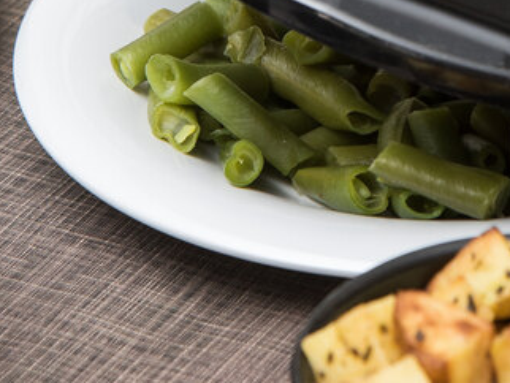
the green bean at pixel (444, 181) physical width = 11 mm
camera-to-green bean at pixel (444, 181) distance = 617 mm
the green bean at pixel (444, 181) longest dimension = 38 mm
the diced potato at pixel (496, 277) range from camera = 500 mm
